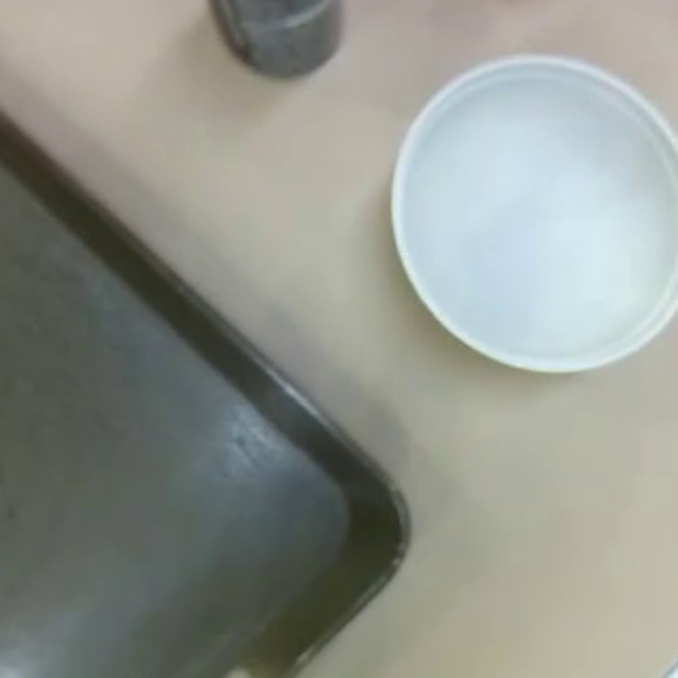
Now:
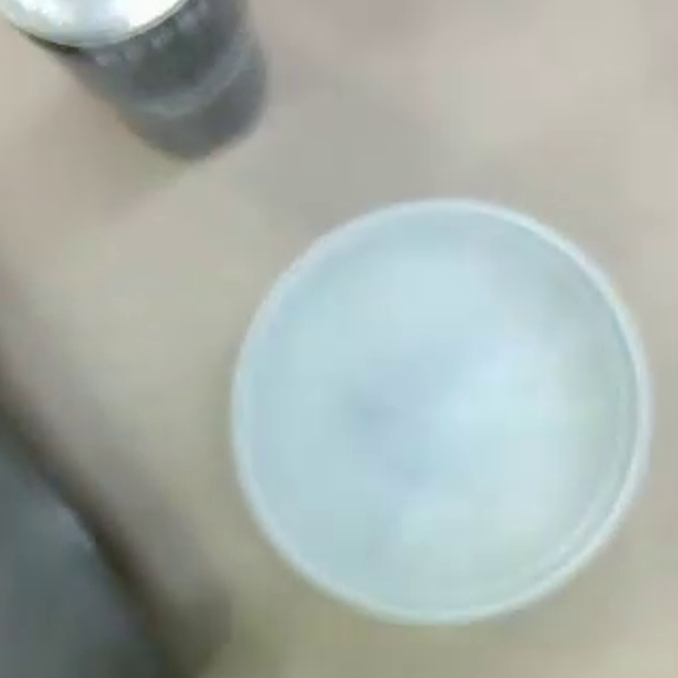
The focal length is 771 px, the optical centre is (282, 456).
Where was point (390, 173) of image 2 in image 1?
[442, 60]
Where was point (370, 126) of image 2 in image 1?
[420, 29]
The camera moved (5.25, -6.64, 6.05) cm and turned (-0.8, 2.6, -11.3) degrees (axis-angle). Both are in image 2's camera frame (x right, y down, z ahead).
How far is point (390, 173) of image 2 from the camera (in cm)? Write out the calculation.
In image 1: (442, 60)
Lens distortion: too large to triangulate
Depth ≈ 23.4 cm
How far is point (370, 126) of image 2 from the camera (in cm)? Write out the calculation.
In image 1: (420, 29)
Lens distortion: too large to triangulate
Depth ≈ 23.1 cm
